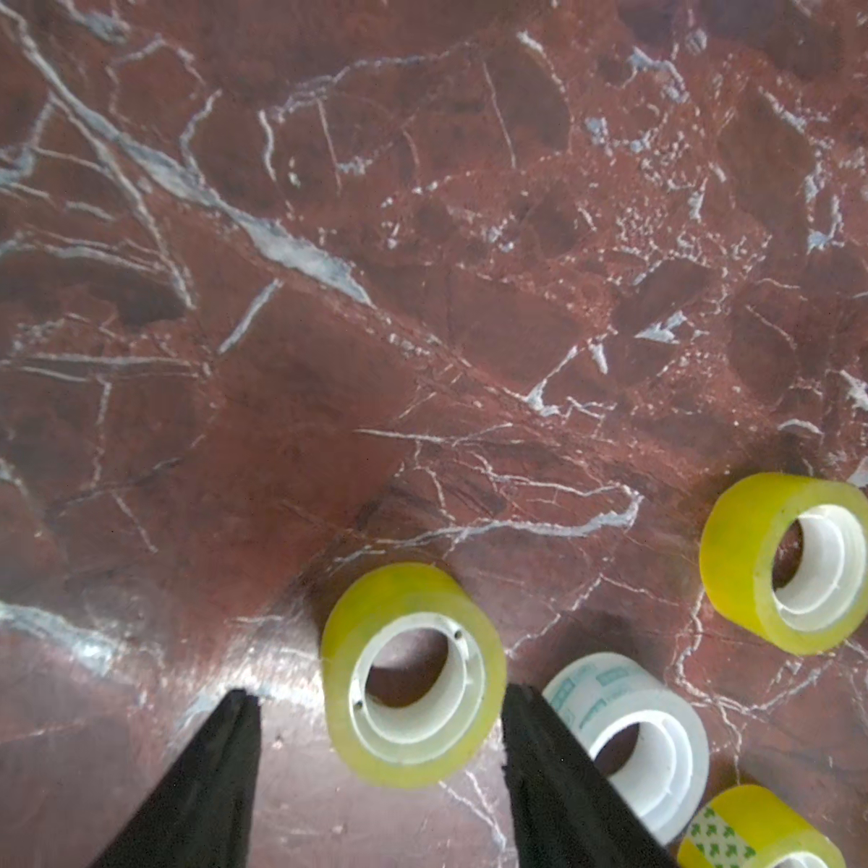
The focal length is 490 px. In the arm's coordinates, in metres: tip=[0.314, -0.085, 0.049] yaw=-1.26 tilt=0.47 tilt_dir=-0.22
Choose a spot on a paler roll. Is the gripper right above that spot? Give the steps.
Paler roll: at (612, 676)
Where the gripper would land: (359, 654)
Error right in the image ≈ 0.076 m
Error up in the image ≈ -0.019 m
Image right, in the arm's axes = (cos(yaw), sin(yaw)) = (cos(-1.26), sin(-1.26)) = (0.306, -0.952)
Image up, in the arm's axes = (-sin(yaw), cos(yaw)) = (0.952, 0.306)
Move = error right · image right + error up · image up = 0.076 · (0.306, -0.952) + (-0.019) · (0.952, 0.306) = (0.005, -0.078) m
Target = tip + move = (0.314, -0.085) + (0.005, -0.078) = (0.319, -0.163) m
Length of the move = √(0.005² + (-0.078)²) = 0.078 m
Lined up (within 0.02 m)? 0.078 ≥ 0.02, so no
